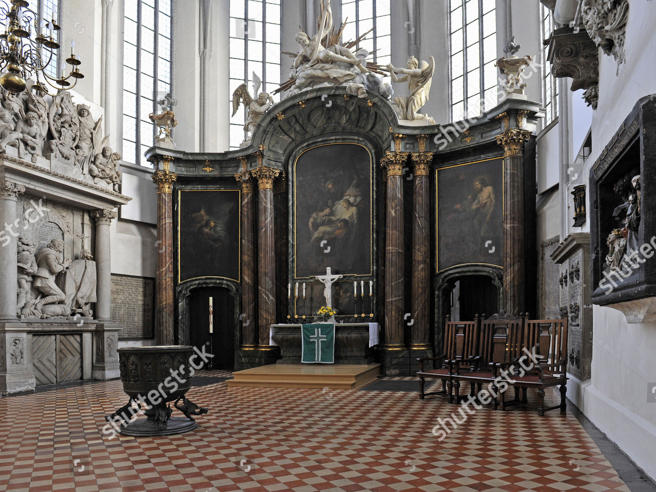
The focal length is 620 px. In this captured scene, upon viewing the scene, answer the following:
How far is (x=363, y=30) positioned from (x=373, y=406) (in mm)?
14627

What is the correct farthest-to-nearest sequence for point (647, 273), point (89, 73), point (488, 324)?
point (89, 73)
point (488, 324)
point (647, 273)

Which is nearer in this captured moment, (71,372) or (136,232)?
(71,372)

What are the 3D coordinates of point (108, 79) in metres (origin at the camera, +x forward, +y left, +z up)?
(15.80, 5.59, 4.24)

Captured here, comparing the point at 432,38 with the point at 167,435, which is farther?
the point at 432,38

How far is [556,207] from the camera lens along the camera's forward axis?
12.3 meters

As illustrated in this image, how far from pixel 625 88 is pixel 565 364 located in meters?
3.76

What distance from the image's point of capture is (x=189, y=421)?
7309mm

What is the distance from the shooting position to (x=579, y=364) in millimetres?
8225

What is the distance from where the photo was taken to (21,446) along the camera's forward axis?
633 cm

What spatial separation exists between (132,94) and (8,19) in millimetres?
4124

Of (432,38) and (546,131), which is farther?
(432,38)

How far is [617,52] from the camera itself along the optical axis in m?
5.81

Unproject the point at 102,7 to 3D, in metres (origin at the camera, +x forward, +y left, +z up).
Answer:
(15.96, 5.79, 6.12)

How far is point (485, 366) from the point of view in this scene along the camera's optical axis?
10.5 m

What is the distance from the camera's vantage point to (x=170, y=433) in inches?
268

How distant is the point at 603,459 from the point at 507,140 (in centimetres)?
932

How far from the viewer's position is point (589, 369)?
7983 mm

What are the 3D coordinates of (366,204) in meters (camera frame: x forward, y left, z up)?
(15.72, -0.98, 1.04)

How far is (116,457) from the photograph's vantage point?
18.9ft

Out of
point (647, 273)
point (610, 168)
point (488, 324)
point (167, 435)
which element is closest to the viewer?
point (647, 273)

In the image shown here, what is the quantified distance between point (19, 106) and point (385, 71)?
356 inches

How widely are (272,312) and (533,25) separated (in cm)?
961
